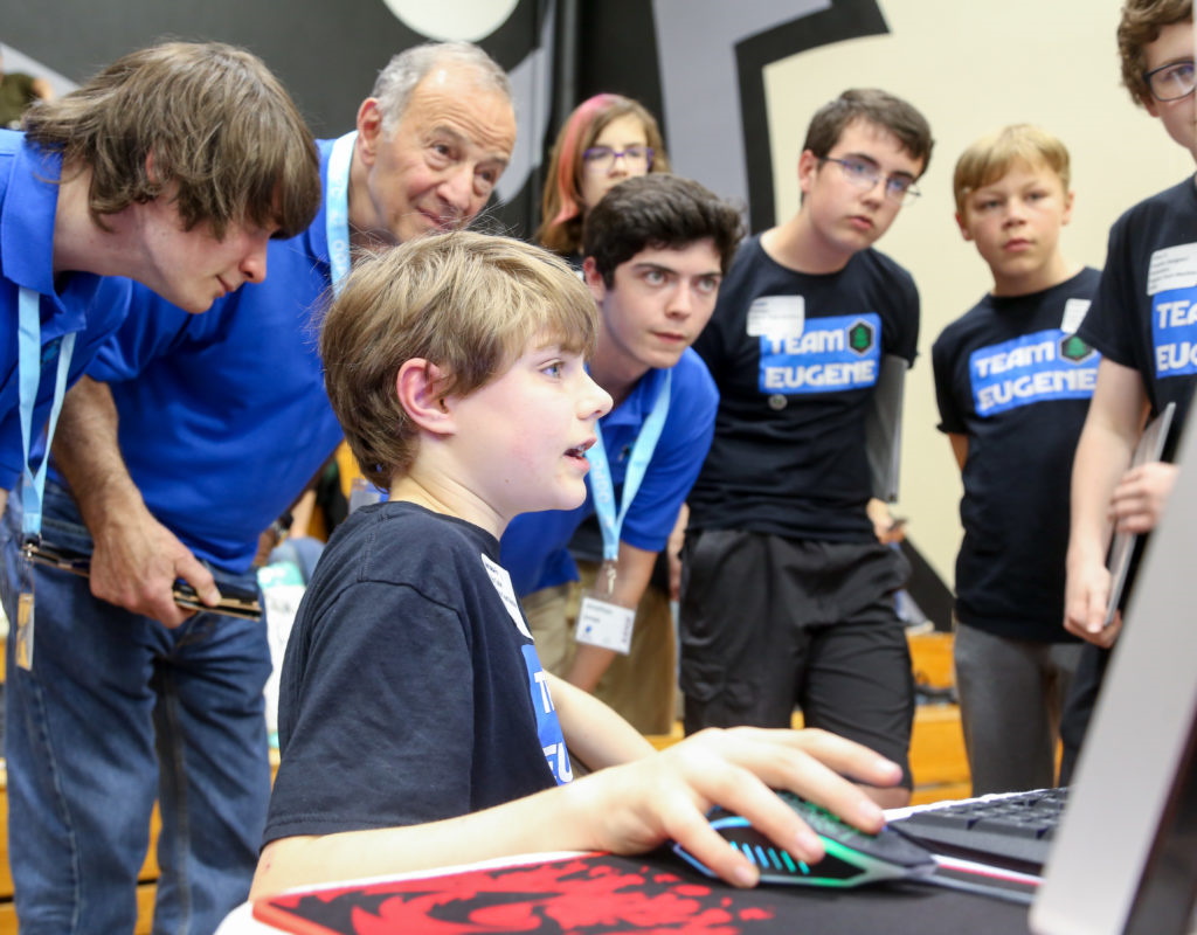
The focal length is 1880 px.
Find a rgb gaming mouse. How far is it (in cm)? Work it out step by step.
Pixel: (837, 842)
Endpoints: (675, 844), (935, 866)
Span in pixels = sqrt((935 - 675)^2 + (866 - 844)^2) = 261 px
True span ≈ 14.2 cm
Distance from the camera = focal length * true span / span in pixels = 1880 * 14.2 / 261 = 102.3 cm
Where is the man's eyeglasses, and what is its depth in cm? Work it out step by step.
Pixel: (874, 177)
Endpoints: (818, 157), (918, 195)
Span in pixels = sqrt((918 - 818)^2 + (195 - 157)^2) = 107 px
True span ≈ 14.9 cm
Distance from the camera = focal length * true span / span in pixels = 1880 * 14.9 / 107 = 261.8 cm
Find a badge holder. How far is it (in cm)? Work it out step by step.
Pixel: (26, 609)
Endpoints: (23, 670), (27, 540)
Span in pixels = sqrt((27 - 23)^2 + (670 - 540)^2) = 130 px
True span ≈ 12.6 cm
Distance from the camera = focal length * true span / span in pixels = 1880 * 12.6 / 130 = 182.2 cm
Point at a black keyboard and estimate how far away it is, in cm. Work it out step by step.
Pixel: (991, 828)
Endpoints: (890, 826), (1058, 823)
Span in pixels = sqrt((1058 - 890)^2 + (826 - 823)^2) = 168 px
True span ≈ 9.9 cm
Distance from the camera = focal length * true span / span in pixels = 1880 * 9.9 / 168 = 110.8 cm
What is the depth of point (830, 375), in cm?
256.3
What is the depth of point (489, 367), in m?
1.421
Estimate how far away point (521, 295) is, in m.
1.442
